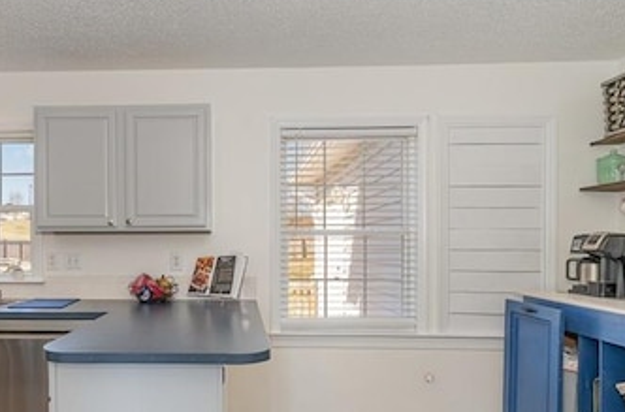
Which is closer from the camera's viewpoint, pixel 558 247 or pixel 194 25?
pixel 194 25

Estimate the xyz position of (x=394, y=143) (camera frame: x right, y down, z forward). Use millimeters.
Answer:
(485, -384, 3706)

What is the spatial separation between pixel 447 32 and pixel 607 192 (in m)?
1.48

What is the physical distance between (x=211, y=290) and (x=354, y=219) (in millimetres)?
1048

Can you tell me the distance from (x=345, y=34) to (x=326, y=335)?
1769 millimetres

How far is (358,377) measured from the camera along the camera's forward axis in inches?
137

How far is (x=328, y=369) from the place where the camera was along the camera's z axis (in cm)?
347

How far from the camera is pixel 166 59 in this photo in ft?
10.7

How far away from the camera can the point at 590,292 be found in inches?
127

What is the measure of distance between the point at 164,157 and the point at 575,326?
91.2 inches

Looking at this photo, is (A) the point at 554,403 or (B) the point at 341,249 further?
(B) the point at 341,249

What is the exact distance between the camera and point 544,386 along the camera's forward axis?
9.82ft

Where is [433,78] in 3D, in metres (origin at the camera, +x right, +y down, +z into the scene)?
(0.71, -0.78, 3.68)

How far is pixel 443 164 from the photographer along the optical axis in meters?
3.64

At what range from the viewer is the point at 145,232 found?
322 cm

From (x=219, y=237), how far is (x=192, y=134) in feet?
2.23

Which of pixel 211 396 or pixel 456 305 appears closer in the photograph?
pixel 211 396

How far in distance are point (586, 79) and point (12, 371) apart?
377 centimetres

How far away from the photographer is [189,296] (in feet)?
10.8

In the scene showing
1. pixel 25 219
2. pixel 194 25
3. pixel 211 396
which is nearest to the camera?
pixel 211 396

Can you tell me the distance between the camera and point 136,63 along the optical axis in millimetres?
3272

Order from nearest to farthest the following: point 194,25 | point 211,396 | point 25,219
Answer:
point 211,396
point 194,25
point 25,219

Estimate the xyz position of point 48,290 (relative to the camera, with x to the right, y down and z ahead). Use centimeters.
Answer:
(-170, 54, 323)
